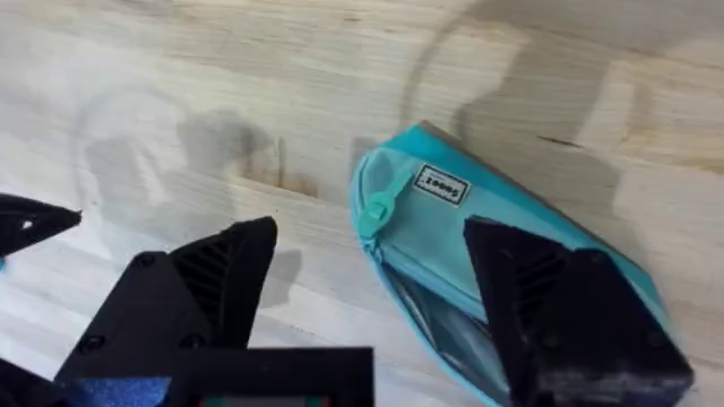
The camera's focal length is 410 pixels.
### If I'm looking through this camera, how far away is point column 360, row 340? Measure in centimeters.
Roughly 39 cm.

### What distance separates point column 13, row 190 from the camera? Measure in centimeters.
Close to 48 cm.

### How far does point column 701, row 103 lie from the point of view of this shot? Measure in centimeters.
Its depth is about 26 cm.

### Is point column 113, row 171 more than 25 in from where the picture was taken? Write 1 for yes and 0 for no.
0

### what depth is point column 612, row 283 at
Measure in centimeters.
11 cm or so.

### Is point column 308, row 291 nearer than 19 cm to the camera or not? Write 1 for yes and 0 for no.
0

